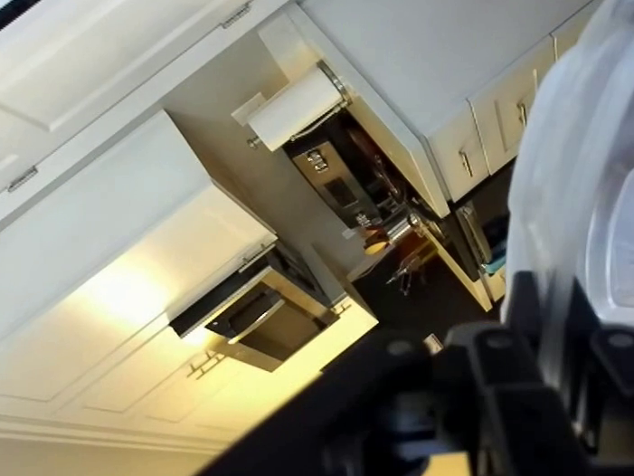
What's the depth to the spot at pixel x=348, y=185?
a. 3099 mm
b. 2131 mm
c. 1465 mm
a. 3099 mm
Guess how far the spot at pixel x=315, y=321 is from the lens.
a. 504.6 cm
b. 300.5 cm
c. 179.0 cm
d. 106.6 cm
b. 300.5 cm
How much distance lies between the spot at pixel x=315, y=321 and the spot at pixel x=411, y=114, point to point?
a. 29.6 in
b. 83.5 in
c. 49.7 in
c. 49.7 in
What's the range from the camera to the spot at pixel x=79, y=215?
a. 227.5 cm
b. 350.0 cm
a. 227.5 cm
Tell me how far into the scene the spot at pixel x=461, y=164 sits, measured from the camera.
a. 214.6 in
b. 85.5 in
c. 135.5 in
b. 85.5 in
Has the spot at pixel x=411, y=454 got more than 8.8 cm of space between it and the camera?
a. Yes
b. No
a. Yes
